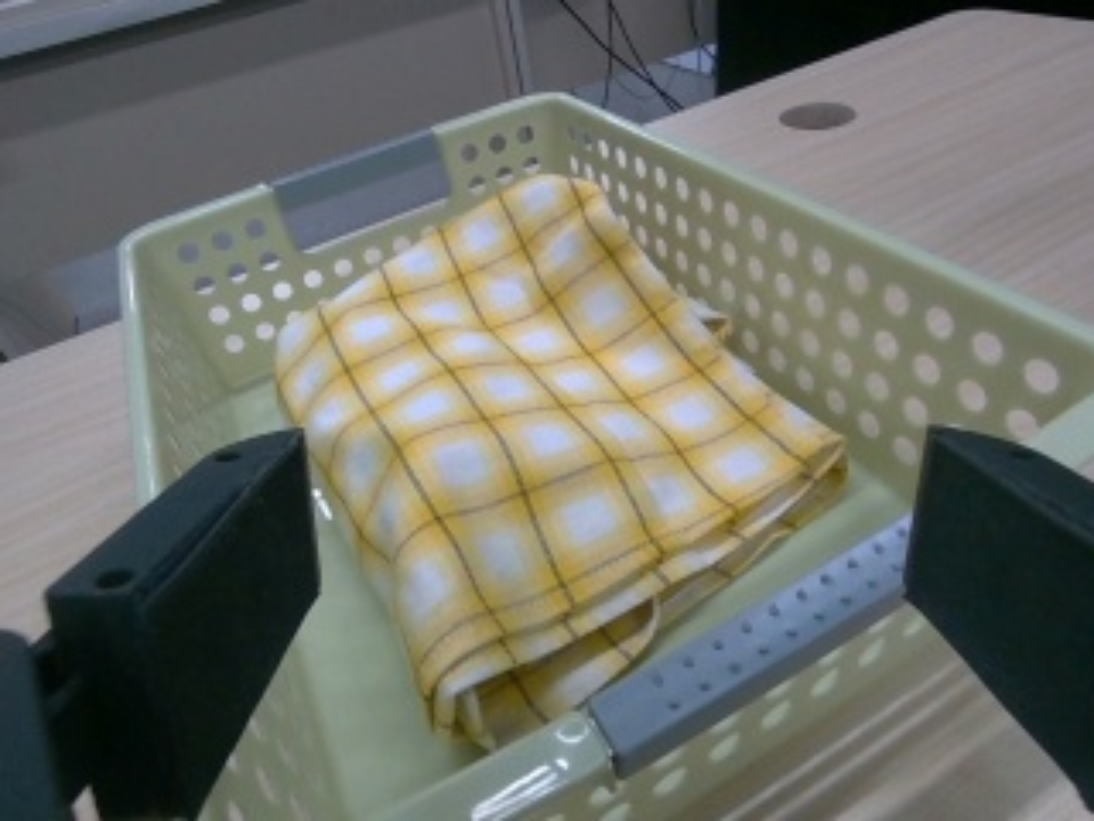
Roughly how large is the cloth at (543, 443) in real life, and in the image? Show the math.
Actual size ≈ 14.7 cm
Opposite edges: (361, 557), (712, 339)
Size in pixels = sqrt((712 - 361)^2 + (557 - 339)^2) = 413 px
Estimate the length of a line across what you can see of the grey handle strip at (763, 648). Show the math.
Actual size ≈ 1.3 cm
Opposite edges: (743, 615), (782, 679)
Size in pixels = sqrt((782 - 743)^2 + (679 - 615)^2) = 75 px
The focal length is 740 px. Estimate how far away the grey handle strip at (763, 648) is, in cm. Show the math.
Distance = focal length * actual size / size in pixels = 740 * 1.3 / 75 = 12.8 cm
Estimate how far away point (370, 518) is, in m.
0.223
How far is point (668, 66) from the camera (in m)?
1.934
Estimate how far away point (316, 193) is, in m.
0.331
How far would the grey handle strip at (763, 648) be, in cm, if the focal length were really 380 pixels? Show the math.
Distance = focal length * actual size / size in pixels = 380 * 1.3 / 75 = 6.6 cm
